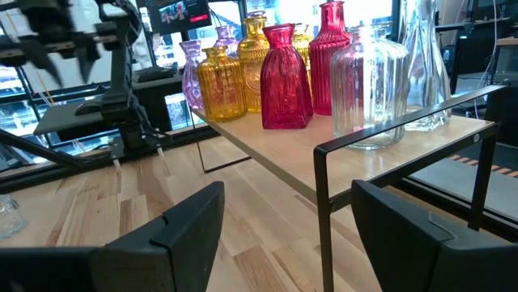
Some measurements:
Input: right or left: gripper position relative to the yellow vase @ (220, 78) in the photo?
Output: Right
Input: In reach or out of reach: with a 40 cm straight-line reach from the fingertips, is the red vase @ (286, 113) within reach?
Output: Yes
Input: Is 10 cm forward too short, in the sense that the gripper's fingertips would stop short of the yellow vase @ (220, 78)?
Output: Yes
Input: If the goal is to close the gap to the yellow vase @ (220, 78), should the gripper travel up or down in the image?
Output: Up
